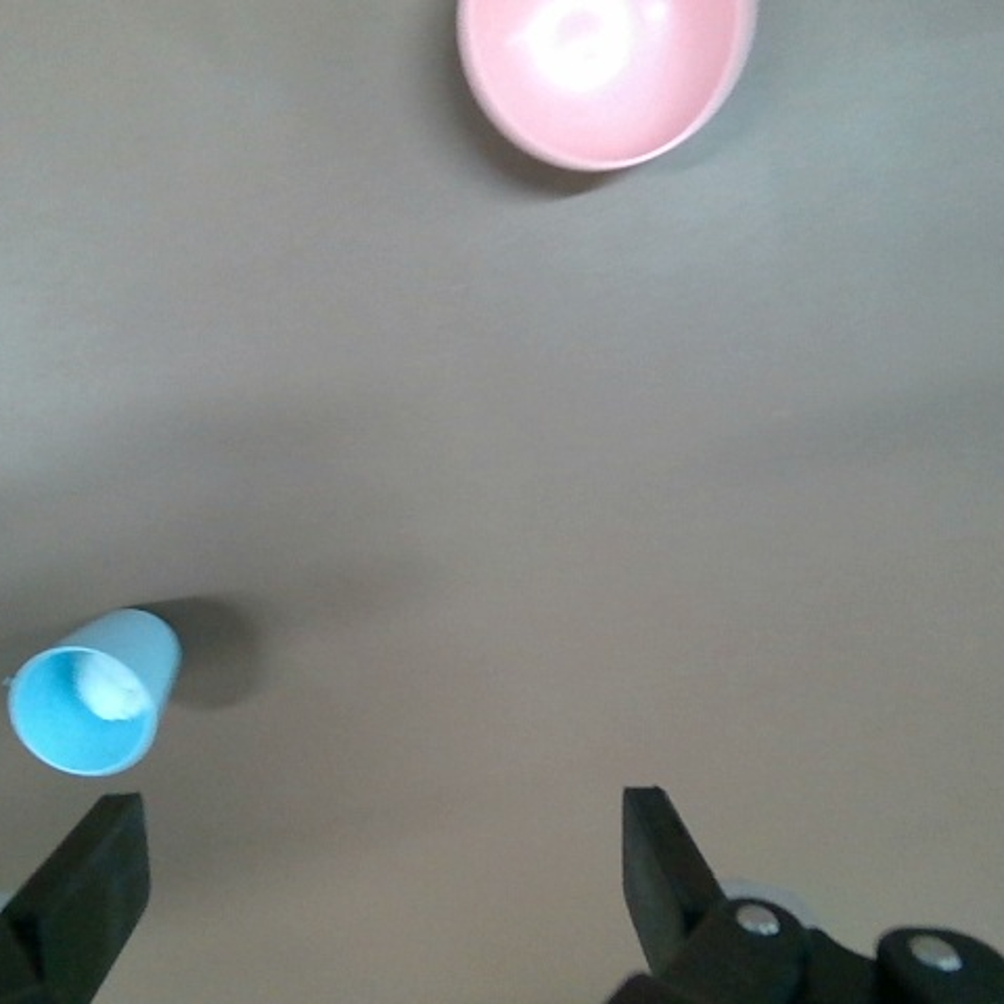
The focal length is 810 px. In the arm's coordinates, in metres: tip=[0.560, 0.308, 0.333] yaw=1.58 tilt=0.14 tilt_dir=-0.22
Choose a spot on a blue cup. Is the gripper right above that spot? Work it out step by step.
Blue cup: pixel (90, 695)
Where the gripper would land: (435, 467)
Gap right in the picture: about -0.203 m
Gap up in the picture: about -0.124 m
Picture right, in the arm's axes = (cos(yaw), sin(yaw)) = (cos(1.58), sin(1.58)) = (-0.009, 1.000)
Picture up, in the arm's axes = (-sin(yaw), cos(yaw)) = (-1.000, -0.009)
Move = gap right * picture right + gap up * picture up = -0.203 * (-0.009, 1.000) + (-0.124) * (-1.000, -0.009) = (0.126, -0.202) m
Goal = tip + move = (0.560, 0.308) + (0.126, -0.202) = (0.686, 0.106) m
Length of the move = sqrt(0.126^2 + (-0.202)^2) = 0.238 m
Lined up (within 0.02 m)? 0.238 >= 0.02, so no
